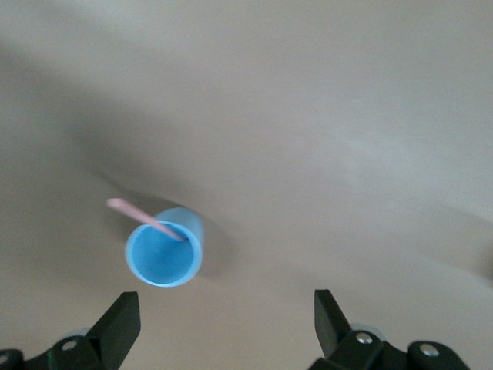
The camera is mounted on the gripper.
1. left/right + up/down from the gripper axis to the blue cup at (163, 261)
9.7 centimetres left and 6.4 centimetres down.
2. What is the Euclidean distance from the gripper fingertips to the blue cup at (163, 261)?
About 24.7 centimetres.
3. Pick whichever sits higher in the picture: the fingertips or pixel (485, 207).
Pixel (485, 207).
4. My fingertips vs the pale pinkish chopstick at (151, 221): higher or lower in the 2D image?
Lower.
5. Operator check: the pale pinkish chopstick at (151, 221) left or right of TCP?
Left.
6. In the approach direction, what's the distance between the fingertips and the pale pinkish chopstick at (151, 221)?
About 18.1 centimetres.
